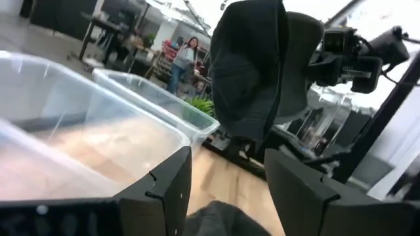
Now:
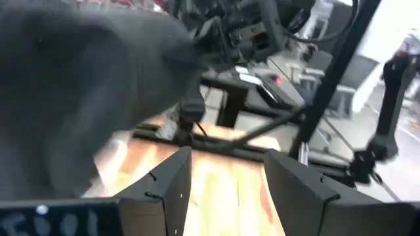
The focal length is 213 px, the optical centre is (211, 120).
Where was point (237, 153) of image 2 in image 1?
hidden
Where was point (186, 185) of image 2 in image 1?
on the gripper
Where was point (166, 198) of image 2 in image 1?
on the gripper
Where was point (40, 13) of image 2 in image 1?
out of view
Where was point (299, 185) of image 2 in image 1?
on the gripper
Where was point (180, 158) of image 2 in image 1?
on the gripper
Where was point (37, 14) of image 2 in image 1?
out of view
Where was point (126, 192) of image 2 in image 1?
on the gripper
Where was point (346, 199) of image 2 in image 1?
on the gripper
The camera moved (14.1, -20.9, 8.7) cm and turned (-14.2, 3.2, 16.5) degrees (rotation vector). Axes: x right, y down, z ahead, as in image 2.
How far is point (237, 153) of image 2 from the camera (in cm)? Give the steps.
In image 1: hidden, so can't triangulate
Depth by eye ≈ 70.0 cm
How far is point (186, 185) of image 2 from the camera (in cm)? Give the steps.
In image 1: it moves with the camera, so can't triangulate
Depth by eye ≈ 8.8 cm
